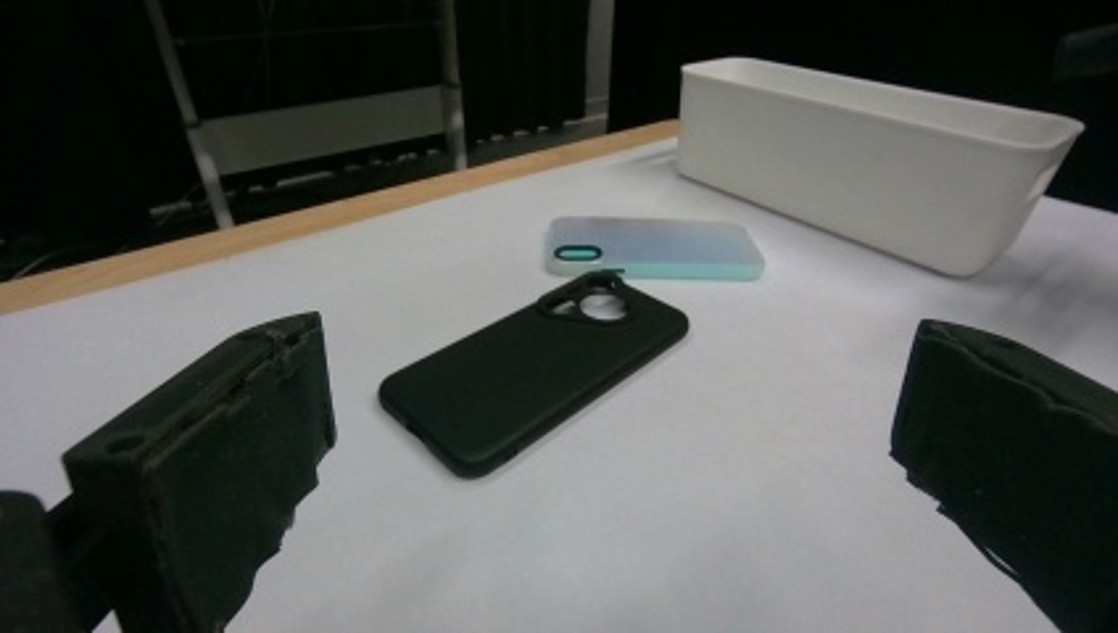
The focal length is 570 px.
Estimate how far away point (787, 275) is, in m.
0.388
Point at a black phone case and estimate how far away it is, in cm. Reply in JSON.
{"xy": [486, 394], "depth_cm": 26.7}
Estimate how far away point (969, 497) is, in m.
0.076
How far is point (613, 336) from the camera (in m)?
0.308
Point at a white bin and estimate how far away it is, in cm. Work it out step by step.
Location: (913, 170)
Endpoints: (682, 135), (1034, 200)
Size in the image = sqrt((1034 - 682)**2 + (200 - 135)**2) = 358 px
Real size ~ 25.8 cm
Depth = focal length * real size / size in the image = 570 * 25.8 / 358 = 41.1 cm
